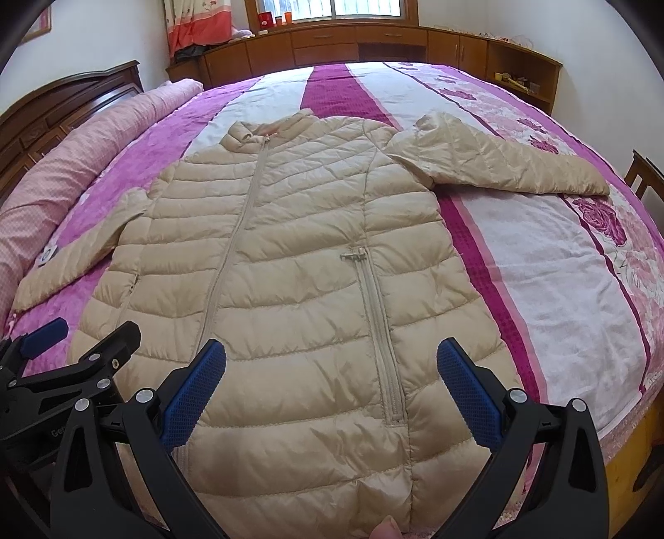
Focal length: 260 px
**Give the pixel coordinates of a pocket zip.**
(382, 340)

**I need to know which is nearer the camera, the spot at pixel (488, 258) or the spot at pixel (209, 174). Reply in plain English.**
Closer: the spot at pixel (488, 258)

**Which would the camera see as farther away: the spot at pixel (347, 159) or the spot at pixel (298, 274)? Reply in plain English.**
The spot at pixel (347, 159) is further.

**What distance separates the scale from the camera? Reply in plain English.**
I don't see the scale anywhere in the frame.

